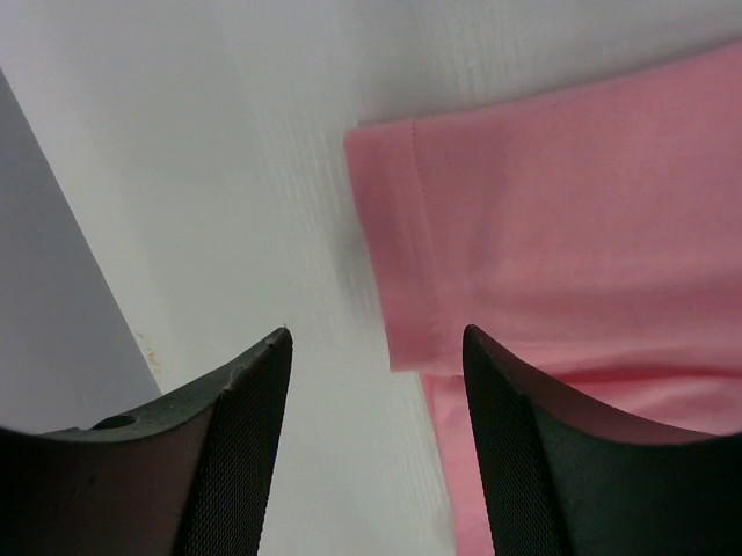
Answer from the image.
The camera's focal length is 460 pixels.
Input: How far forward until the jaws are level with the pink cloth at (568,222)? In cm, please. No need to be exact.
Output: 3 centimeters.
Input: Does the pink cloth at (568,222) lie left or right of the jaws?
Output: Right.
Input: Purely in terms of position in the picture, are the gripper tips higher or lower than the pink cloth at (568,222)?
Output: Lower.
